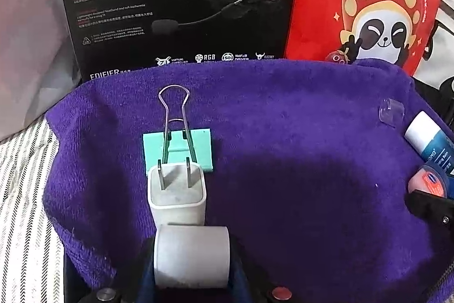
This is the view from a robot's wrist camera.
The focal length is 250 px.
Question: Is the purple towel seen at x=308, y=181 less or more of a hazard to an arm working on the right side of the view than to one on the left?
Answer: More

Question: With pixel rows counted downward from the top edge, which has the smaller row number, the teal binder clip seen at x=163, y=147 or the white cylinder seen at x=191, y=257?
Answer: The teal binder clip

